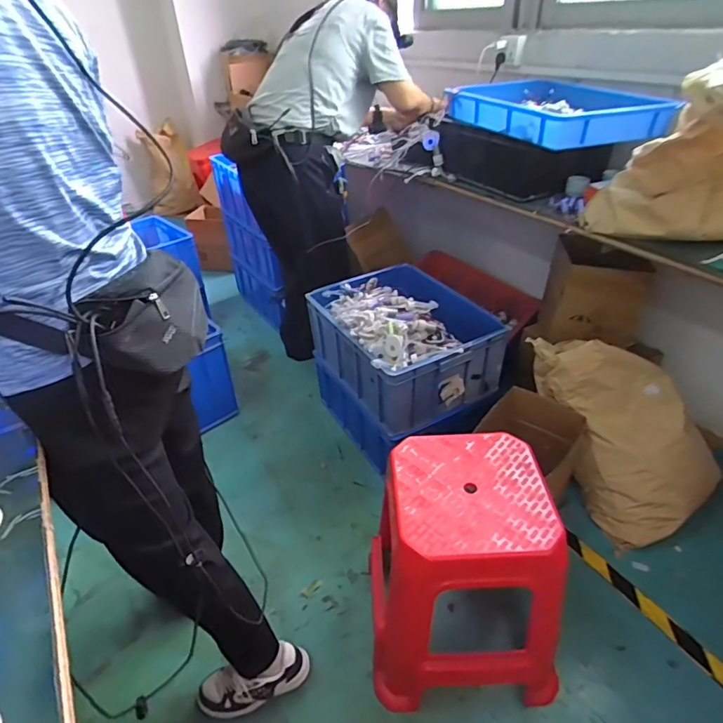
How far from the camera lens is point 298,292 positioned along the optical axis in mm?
1648

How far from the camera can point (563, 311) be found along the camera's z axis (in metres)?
1.30

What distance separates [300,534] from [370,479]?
0.874 feet

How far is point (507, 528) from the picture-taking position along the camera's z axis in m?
0.83

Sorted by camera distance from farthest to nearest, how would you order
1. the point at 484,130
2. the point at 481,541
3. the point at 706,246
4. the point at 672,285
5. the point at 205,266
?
the point at 205,266
the point at 484,130
the point at 672,285
the point at 706,246
the point at 481,541

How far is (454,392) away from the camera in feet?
4.37

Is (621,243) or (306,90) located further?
(306,90)

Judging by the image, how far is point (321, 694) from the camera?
3.310 ft

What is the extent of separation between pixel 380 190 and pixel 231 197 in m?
0.70

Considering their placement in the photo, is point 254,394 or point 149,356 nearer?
point 149,356

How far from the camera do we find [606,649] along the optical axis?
1053mm

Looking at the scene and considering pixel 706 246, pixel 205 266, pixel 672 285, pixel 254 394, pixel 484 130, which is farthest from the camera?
pixel 205 266

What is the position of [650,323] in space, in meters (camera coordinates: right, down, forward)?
(0.758, -0.099, 1.279)

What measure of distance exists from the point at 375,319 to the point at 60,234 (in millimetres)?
783

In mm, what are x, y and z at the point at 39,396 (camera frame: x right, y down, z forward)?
(-411, 44, 621)

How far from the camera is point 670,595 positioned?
3.671 ft

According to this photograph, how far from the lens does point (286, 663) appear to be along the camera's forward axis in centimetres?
99.5

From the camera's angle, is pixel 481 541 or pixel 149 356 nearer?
pixel 149 356

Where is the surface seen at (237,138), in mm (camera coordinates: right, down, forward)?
(-346, -622, 1360)

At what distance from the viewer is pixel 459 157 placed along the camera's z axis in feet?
4.53

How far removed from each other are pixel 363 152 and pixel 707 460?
1429 mm

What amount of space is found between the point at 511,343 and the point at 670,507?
0.61 metres

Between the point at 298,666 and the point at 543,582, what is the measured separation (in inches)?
21.46
